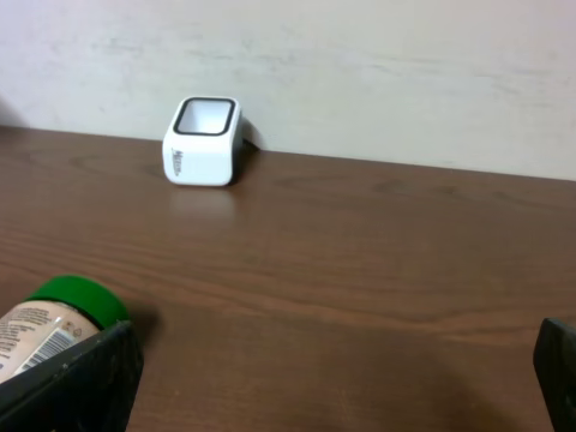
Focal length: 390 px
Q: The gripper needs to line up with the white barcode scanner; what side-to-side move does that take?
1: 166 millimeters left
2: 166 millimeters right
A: 1
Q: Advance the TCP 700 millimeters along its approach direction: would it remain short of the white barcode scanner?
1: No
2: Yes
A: 1
